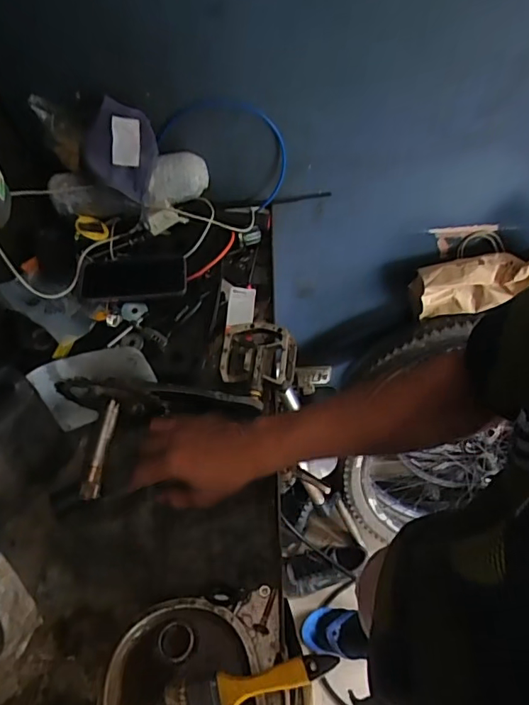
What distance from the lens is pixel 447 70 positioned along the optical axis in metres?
0.783

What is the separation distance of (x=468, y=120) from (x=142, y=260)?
1.909ft

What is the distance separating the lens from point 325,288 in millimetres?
1143

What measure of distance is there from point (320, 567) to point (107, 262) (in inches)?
37.43

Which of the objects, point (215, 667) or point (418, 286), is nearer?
point (215, 667)

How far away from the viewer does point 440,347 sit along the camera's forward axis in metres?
1.077

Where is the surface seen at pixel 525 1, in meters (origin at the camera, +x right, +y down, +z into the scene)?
(0.366, -0.492, 0.714)

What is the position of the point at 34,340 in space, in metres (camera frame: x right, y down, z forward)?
(-0.321, -0.017, 0.695)

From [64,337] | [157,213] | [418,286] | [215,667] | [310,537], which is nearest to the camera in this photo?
[215,667]

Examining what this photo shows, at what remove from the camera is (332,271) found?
3.618 ft

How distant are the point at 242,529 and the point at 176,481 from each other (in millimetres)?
116

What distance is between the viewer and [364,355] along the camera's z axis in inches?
50.87

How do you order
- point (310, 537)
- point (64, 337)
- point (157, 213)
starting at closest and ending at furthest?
point (64, 337)
point (157, 213)
point (310, 537)

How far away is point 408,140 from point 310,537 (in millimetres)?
1033

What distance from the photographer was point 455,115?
0.834 m

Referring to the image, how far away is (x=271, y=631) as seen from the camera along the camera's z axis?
1.717ft

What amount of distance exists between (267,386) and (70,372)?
0.845 feet

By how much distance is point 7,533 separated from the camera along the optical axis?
59.4cm

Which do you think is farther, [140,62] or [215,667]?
[140,62]

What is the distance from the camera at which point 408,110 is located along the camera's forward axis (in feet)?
2.741

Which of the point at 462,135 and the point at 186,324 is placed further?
the point at 462,135

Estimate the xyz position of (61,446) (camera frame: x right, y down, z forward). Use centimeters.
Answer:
(-25.3, 11.7, 62.0)

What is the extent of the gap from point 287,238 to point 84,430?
0.566 m
